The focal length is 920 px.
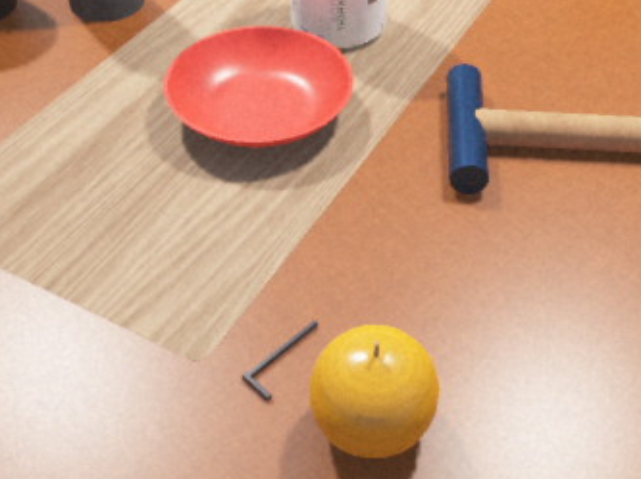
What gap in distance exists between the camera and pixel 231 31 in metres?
0.686

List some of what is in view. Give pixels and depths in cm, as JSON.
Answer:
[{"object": "hammer", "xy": [628, 135], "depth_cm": 61.6}]

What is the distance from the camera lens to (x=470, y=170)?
1.941ft

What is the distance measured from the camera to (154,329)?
1.763ft

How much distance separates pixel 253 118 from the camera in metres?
0.656

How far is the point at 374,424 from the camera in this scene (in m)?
0.441

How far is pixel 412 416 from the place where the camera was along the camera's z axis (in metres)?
0.445

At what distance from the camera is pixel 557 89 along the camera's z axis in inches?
26.90
